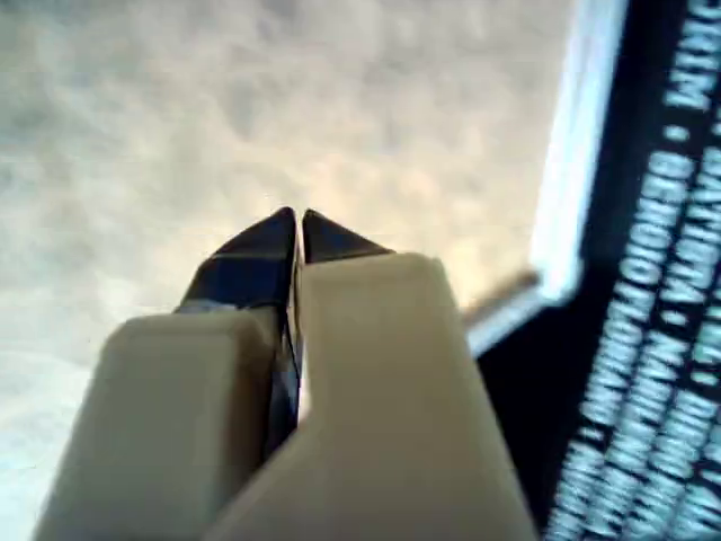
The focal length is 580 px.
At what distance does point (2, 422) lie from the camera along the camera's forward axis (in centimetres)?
27.9

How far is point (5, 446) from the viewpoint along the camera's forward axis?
28.4 centimetres

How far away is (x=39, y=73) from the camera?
0.738 ft

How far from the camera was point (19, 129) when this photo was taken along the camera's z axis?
227mm

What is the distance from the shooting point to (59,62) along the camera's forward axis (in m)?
0.23

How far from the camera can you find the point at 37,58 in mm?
223

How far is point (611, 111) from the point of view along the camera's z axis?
51.8cm

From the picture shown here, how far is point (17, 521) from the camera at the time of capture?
0.30m

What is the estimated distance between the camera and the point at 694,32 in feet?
1.48
